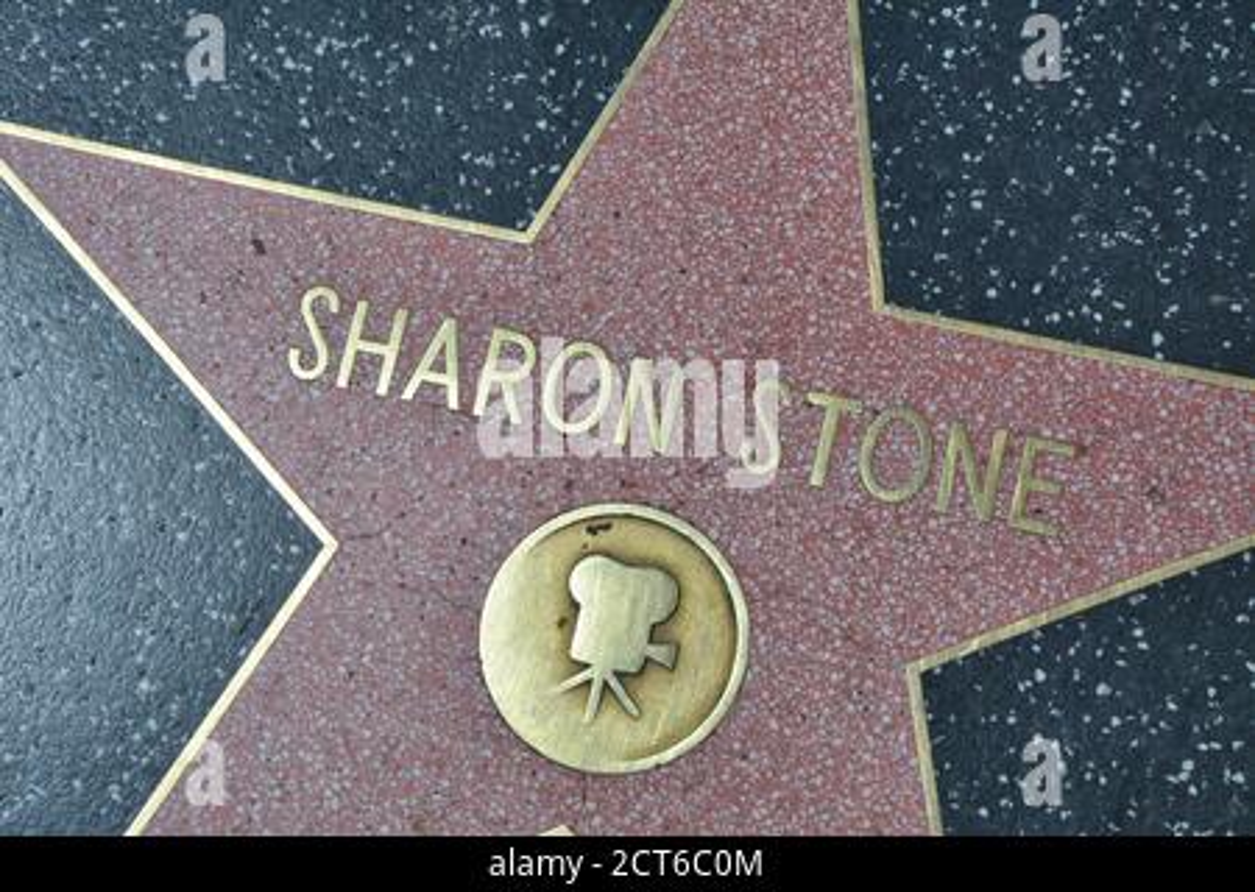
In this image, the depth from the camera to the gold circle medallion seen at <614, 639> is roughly 1.4m.
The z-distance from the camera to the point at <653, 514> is 1.4m.
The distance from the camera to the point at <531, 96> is 1.5m.
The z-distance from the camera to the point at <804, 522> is 1.4m.
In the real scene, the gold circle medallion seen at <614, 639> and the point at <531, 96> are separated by 0.3m, point to point.
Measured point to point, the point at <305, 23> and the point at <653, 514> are 0.3m apart.
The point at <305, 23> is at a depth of 1.5m.
